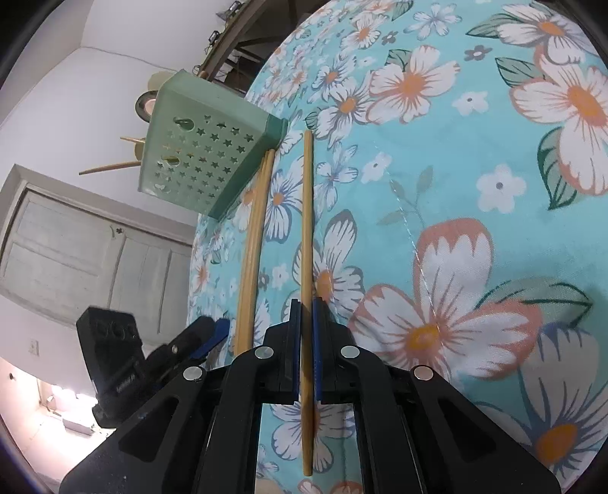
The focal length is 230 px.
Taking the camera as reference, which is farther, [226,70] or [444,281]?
[226,70]

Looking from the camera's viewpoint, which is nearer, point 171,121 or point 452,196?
point 452,196

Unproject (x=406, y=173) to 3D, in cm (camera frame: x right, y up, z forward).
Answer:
(4.0, 3.2, 8.8)

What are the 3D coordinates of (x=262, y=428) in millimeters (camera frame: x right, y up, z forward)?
(-32, -116, 117)

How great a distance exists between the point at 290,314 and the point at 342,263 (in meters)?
0.033

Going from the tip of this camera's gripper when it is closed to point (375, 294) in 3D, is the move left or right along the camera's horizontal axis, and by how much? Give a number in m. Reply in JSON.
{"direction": "right", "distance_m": 0.024}

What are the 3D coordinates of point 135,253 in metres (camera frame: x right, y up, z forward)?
(-1.255, -0.024, 1.323)

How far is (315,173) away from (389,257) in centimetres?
8.4

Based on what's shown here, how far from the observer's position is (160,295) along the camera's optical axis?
4.488 feet

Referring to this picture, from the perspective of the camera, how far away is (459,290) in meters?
0.060

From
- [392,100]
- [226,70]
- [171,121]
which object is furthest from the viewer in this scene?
[226,70]

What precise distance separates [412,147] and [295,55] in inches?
14.25

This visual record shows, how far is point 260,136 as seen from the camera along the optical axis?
0.688 feet

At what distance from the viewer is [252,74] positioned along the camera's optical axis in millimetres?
1390

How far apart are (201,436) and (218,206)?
0.296m

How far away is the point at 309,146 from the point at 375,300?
0.124m

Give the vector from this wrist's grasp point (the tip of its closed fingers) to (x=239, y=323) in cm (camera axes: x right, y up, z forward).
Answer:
(-5.5, -1.8, 3.4)

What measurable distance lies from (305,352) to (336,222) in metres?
0.066

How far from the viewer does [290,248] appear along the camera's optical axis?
0.146m

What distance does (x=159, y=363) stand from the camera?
12.5cm

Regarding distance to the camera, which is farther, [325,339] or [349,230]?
[349,230]

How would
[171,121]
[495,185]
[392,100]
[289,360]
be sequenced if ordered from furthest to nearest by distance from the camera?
[171,121] > [392,100] > [289,360] > [495,185]

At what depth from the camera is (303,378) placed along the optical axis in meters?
0.102

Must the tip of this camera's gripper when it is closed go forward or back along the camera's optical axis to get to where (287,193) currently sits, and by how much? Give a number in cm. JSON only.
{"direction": "forward", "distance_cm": 3.9}

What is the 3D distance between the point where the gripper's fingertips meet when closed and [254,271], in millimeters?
63

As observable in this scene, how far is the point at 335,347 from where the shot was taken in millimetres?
81

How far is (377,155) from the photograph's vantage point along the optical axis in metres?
0.105
